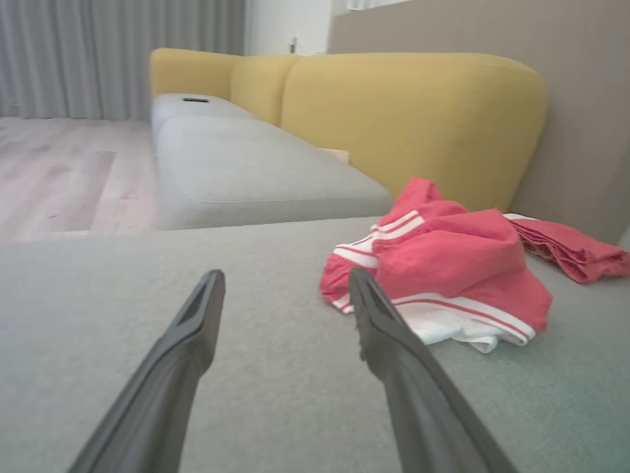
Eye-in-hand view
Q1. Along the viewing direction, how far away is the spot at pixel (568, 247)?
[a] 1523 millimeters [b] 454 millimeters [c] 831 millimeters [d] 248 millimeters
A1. b

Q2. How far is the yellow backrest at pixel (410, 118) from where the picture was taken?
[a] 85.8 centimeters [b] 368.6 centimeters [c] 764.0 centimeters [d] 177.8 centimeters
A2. a

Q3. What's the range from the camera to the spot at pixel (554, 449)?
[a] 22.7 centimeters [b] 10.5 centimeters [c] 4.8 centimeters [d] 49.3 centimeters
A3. a

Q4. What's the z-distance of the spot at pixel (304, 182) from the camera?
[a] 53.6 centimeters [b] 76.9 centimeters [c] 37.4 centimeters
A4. b

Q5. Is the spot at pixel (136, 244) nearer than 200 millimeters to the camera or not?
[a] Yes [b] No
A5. b

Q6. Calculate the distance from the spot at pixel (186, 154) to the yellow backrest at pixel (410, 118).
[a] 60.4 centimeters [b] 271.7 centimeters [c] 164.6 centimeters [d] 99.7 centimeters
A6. a

